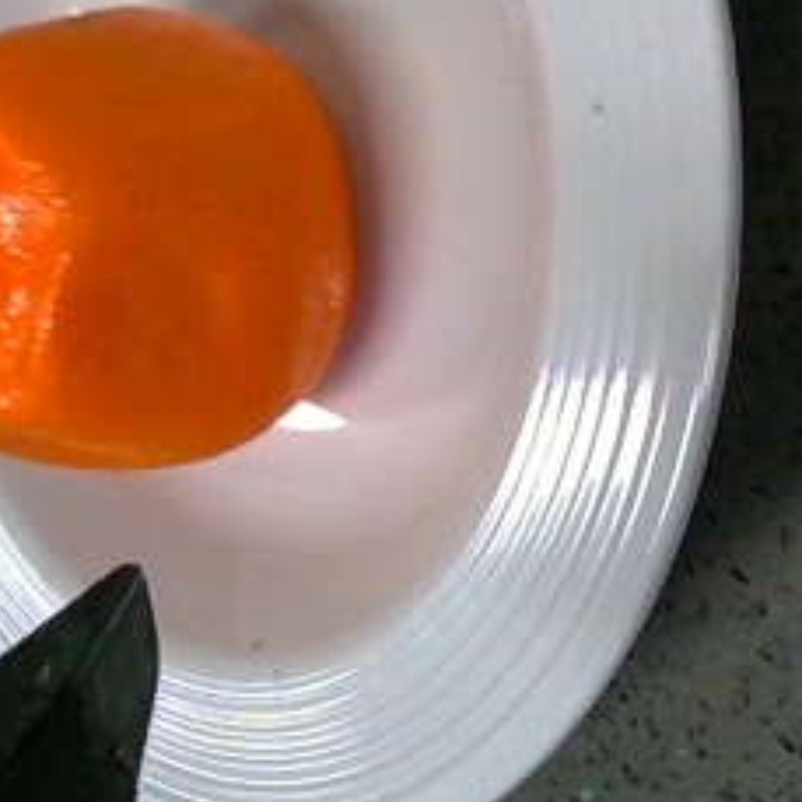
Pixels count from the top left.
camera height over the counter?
0.167 meters.
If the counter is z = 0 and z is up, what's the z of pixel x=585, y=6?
0.031 meters.
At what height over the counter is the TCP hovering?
0.085 meters.
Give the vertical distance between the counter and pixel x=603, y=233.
0.031 meters.
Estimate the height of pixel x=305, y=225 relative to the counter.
0.024 meters.
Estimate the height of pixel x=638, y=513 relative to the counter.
0.033 meters.
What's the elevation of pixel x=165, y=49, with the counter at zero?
0.036 meters.
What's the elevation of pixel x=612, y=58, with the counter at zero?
0.032 meters.
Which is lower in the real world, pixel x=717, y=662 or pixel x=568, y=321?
Pixel x=717, y=662.
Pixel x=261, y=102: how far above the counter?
0.025 meters.
